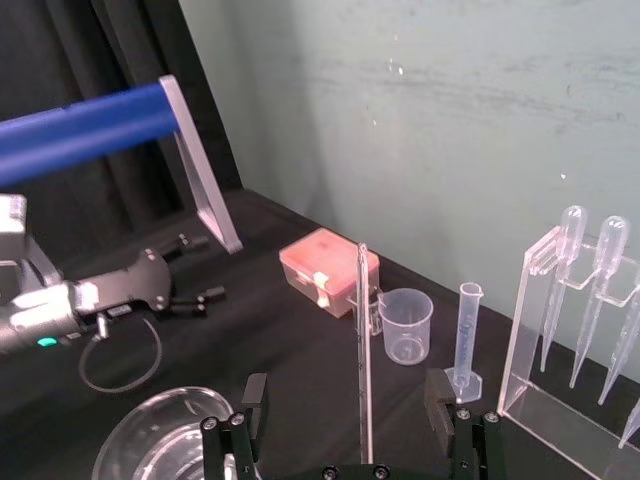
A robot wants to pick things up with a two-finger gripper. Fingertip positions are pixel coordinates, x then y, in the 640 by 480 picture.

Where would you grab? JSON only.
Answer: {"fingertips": [[375, 329], [437, 321]]}

